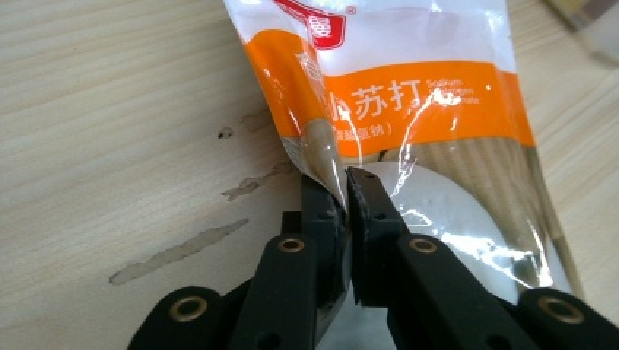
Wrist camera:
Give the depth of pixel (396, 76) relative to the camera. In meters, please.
around 0.117 meters

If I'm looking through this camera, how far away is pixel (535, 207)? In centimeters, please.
around 11.4 centimeters

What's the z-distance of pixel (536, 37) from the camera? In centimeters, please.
around 18.2 centimeters

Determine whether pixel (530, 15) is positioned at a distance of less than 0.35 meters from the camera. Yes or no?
yes

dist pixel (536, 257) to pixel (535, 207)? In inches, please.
around 0.8 inches

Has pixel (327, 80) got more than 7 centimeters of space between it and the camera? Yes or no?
yes

